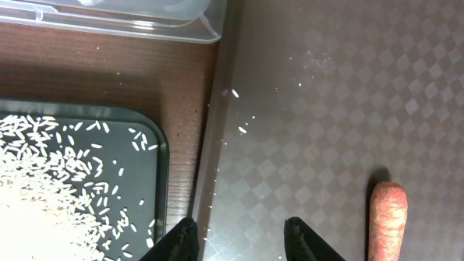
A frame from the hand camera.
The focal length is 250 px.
How should I move, left or right, to get my gripper in line with the orange-brown stick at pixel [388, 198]? right
The orange-brown stick — depth in metres? Digits only. 0.21
